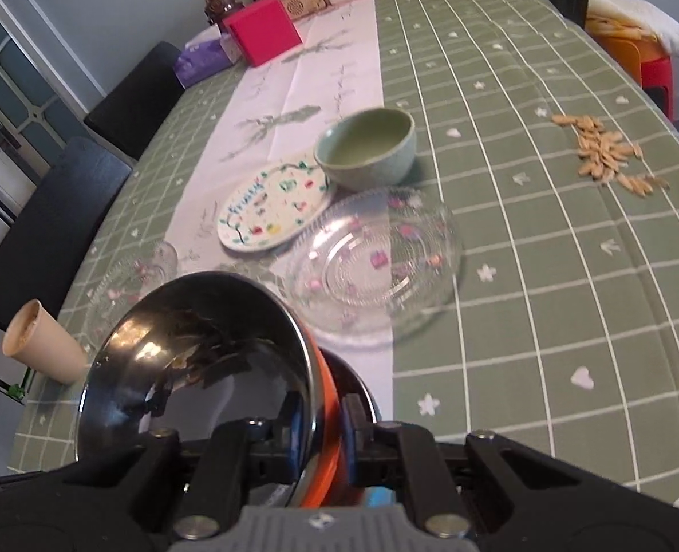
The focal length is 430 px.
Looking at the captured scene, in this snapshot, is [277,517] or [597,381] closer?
[277,517]

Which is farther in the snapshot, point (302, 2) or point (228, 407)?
point (302, 2)

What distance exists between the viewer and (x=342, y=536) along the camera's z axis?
5.2 cm

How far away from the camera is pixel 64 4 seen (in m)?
0.964

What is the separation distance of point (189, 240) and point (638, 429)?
1.589ft

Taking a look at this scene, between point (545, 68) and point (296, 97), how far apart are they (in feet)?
1.232

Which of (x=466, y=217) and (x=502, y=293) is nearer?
(x=502, y=293)

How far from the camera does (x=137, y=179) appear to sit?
70.6cm

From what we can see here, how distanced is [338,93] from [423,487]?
60.6 centimetres

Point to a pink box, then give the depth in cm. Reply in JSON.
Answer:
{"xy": [267, 31], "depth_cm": 78.1}

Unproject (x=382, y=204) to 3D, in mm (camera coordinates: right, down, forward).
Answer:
(39, -66, 390)

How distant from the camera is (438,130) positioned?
0.440 m

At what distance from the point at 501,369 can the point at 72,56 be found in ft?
5.095

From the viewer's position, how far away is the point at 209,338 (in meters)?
0.182

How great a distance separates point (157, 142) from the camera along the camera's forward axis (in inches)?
30.97

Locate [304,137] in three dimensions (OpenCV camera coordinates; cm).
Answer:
(-4.5, -18.1, 54.0)

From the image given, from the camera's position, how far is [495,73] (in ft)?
1.564

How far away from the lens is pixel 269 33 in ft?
2.580
